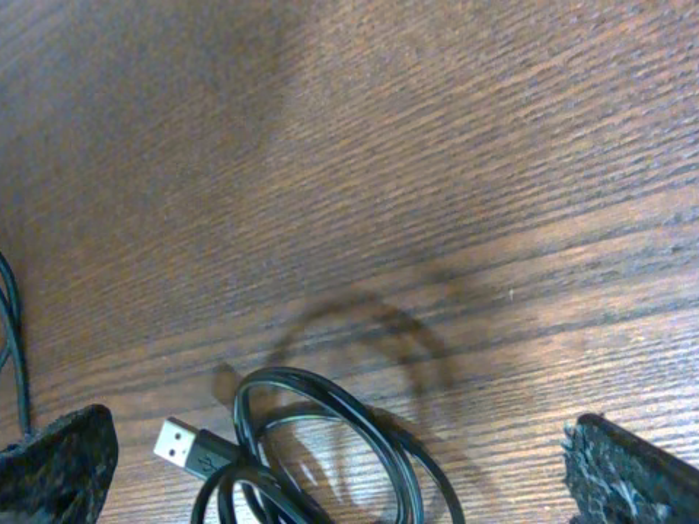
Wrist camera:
### Could you estimate how far pixel (139, 248) is from the camera (cm)? Format: JSON
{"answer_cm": 17.4}

### What distance is pixel (583, 367) from the camera at (cm)? Format: JSON
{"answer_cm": 12.0}

### Give the depth of pixel (658, 272) relative to the camera. In cm, please. Format: JSON
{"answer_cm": 11.2}

### Measure pixel (139, 248) to pixel (657, 32), straight line. In cm, please. Format: JSON
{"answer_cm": 16.9}

### Is pixel (316, 152) nearer to the point the photo was taken from than pixel (657, 32)? Format: JSON
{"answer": false}

### Check if pixel (698, 284) is closer to camera than pixel (238, 283). Format: JSON
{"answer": true}

